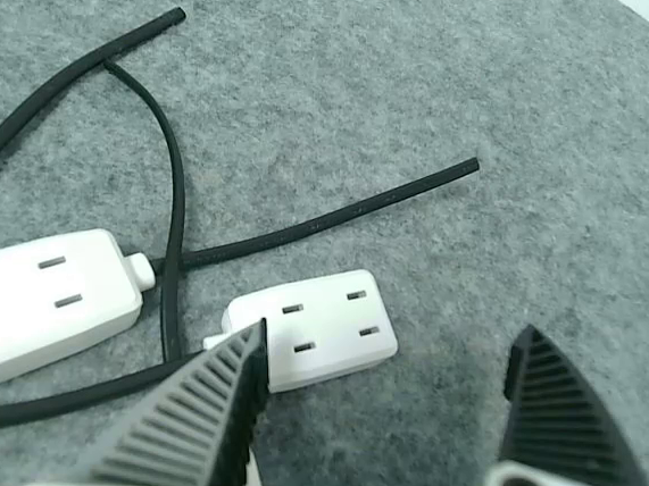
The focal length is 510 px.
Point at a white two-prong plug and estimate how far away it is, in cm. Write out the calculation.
Position in the image: (42, 300)
Edge pixels: (32, 242), (62, 356)
Size in pixels = sqrt((62 - 32)^2 + (356 - 242)^2) = 118 px
Real size ≈ 3.2 cm
Depth = focal length * real size / size in pixels = 510 * 3.2 / 118 = 13.8 cm
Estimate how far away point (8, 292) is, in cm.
13.0
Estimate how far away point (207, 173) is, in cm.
18.8
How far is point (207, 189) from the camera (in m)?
0.185
